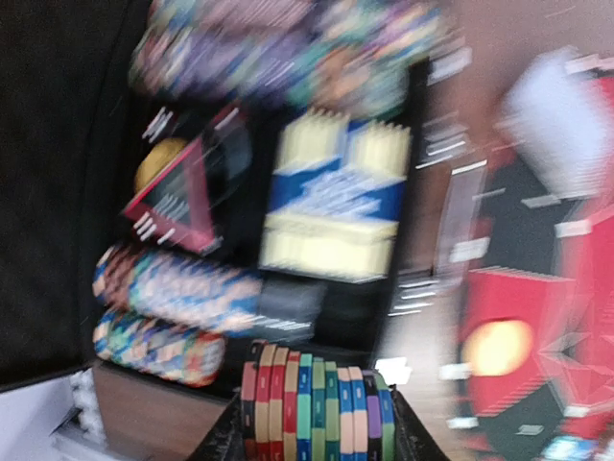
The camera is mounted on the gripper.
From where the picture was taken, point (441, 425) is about 23.7 centimeters away.
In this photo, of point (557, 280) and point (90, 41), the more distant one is point (557, 280).
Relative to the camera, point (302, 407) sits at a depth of 7.5 centimeters.
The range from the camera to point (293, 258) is 19.6 centimeters.
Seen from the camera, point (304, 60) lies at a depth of 16.7 centimeters.
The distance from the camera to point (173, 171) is 17.7 centimeters.
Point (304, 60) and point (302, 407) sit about 17.3 centimeters from each other.
